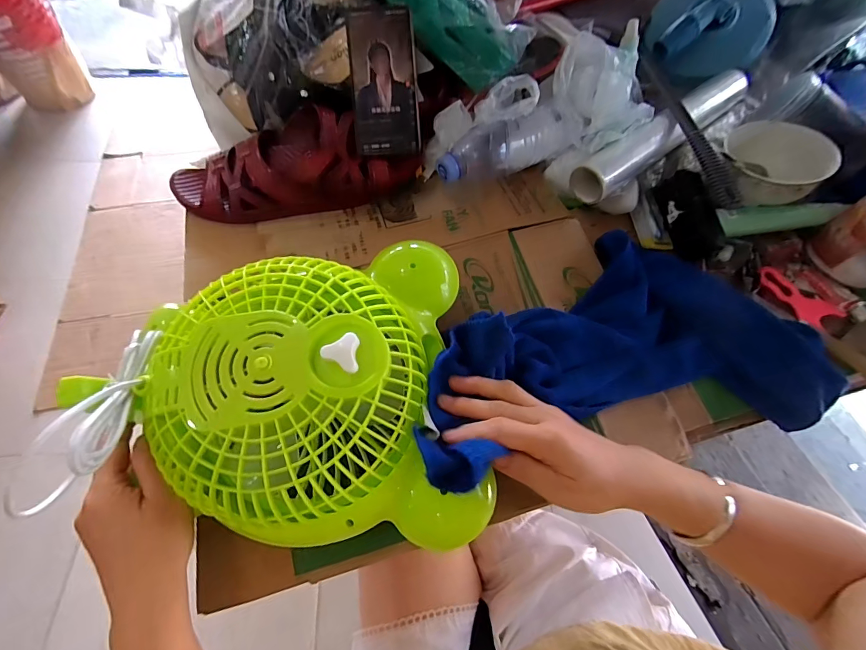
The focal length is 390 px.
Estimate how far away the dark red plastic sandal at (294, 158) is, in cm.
47.5
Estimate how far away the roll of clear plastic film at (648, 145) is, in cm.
50.7
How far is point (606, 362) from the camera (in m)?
0.343
